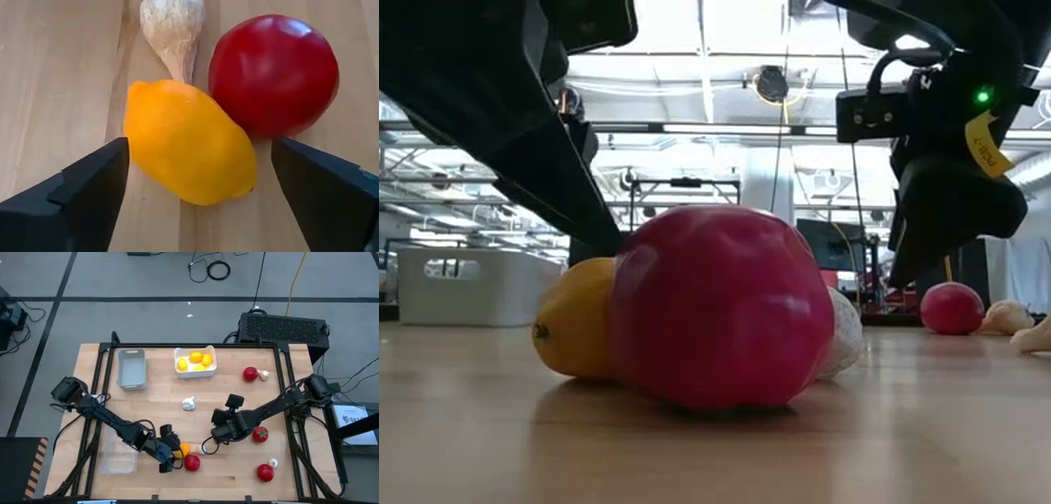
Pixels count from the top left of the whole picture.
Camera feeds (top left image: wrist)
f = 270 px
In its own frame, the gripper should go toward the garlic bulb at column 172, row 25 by 1.1 cm left and 4.6 cm up.
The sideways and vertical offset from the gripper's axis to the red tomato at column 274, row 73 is 3.8 cm right and 2.6 cm up.
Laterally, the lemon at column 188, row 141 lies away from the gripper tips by 0.4 cm left.
